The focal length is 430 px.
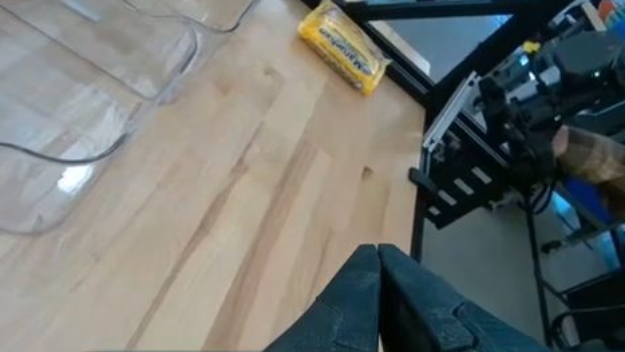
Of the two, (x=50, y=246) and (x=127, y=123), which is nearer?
(x=50, y=246)

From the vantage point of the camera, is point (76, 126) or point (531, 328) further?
point (531, 328)

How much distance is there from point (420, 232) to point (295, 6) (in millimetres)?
393

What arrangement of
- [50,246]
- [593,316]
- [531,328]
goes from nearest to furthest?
[50,246]
[593,316]
[531,328]

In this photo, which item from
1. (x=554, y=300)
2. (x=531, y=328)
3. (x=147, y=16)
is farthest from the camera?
(x=554, y=300)

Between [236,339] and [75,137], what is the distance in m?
0.202

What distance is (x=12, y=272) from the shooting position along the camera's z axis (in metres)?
0.276

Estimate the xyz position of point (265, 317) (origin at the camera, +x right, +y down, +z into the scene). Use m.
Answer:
(-0.038, 0.118, 0.359)

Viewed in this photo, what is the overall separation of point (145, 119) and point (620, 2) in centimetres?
324.6

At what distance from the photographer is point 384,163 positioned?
593 mm

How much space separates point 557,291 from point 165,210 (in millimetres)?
2640

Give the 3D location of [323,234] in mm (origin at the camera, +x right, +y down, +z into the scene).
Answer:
(12, 62, 452)

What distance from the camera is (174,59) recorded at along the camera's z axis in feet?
1.525

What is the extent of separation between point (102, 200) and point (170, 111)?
0.395 ft

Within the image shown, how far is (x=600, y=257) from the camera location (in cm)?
313.5

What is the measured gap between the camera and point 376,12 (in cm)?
69.0

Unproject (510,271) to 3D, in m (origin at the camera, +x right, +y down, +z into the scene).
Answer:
(1.085, 0.520, 2.281)

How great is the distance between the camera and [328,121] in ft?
1.861

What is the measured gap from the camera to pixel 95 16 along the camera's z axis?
43.2cm

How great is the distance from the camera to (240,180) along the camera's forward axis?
0.427 metres

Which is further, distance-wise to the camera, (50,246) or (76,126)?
(76,126)

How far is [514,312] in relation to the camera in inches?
81.67

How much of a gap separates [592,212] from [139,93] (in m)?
2.752
